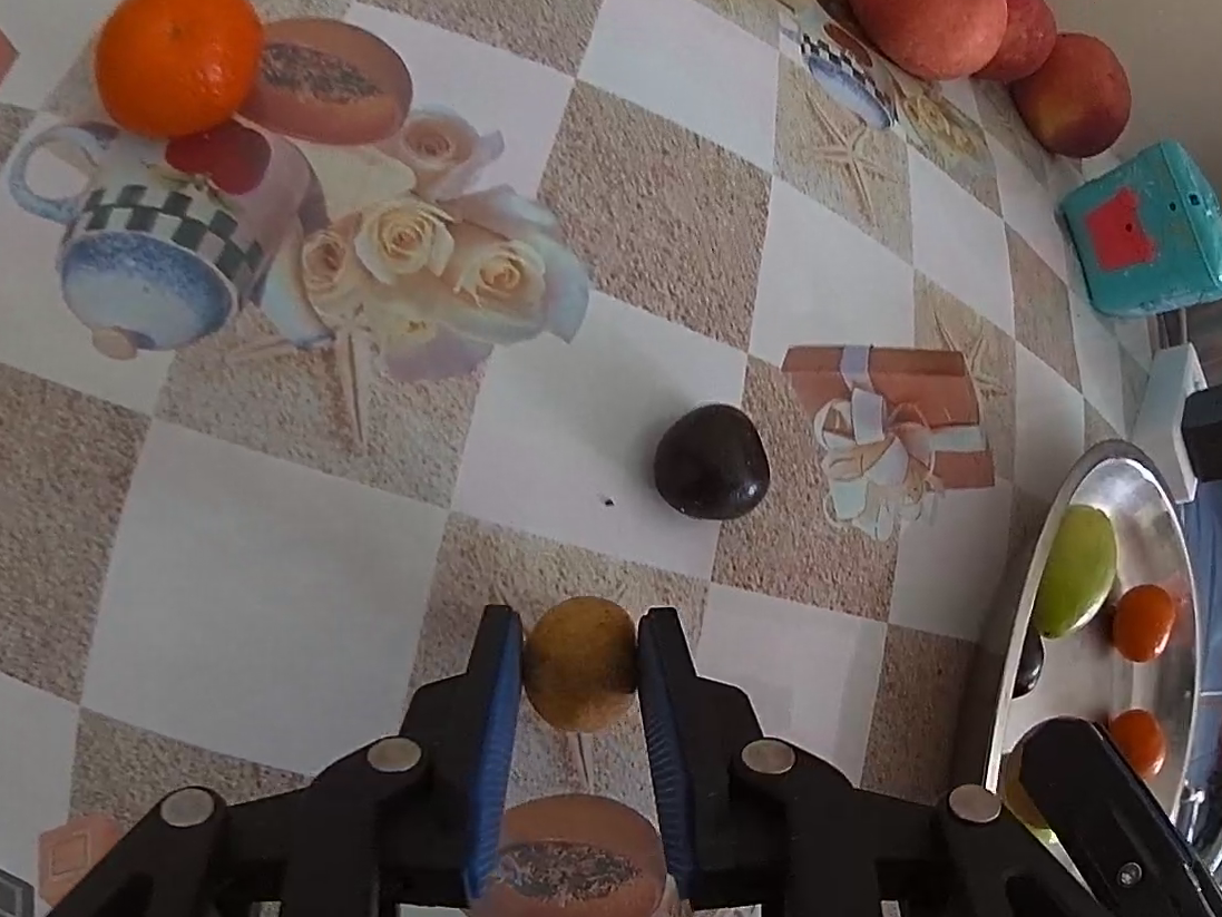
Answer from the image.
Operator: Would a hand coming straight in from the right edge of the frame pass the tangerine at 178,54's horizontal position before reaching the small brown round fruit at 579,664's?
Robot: no
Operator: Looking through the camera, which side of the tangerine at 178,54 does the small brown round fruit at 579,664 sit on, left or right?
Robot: right
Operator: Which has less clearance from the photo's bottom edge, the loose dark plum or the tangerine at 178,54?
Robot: the loose dark plum
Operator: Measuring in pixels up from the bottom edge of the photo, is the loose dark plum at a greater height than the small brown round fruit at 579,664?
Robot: yes
